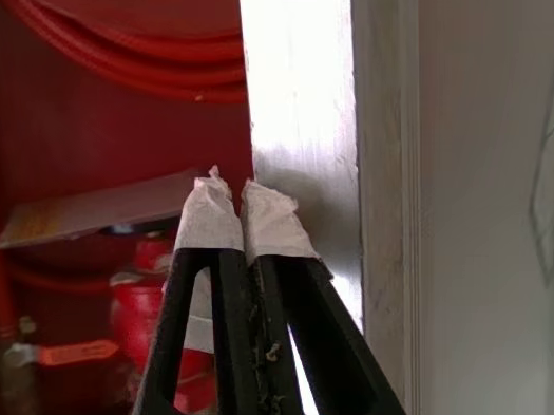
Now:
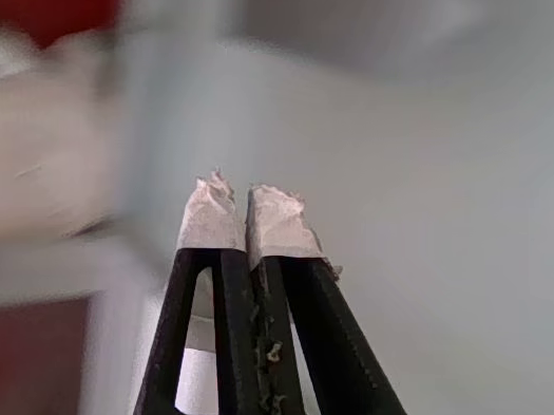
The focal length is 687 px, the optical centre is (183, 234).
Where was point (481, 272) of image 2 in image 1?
out of view
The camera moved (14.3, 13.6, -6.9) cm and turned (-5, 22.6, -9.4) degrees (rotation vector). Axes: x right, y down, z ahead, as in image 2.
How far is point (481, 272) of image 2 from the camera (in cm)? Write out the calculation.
Match in image 1: out of view, so can't triangulate
Depth ≈ 41.8 cm
